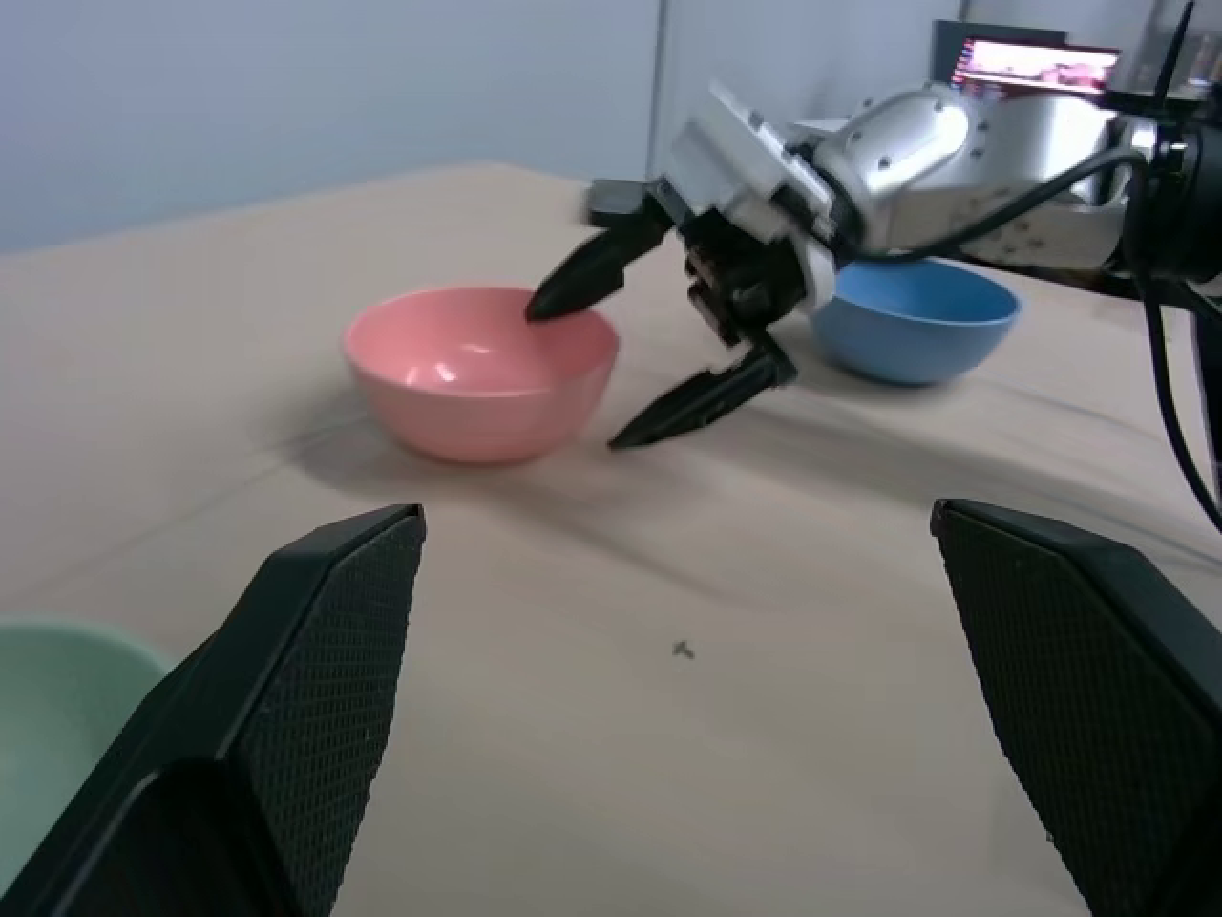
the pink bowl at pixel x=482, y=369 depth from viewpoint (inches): 15.9
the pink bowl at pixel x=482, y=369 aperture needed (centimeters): 11.3
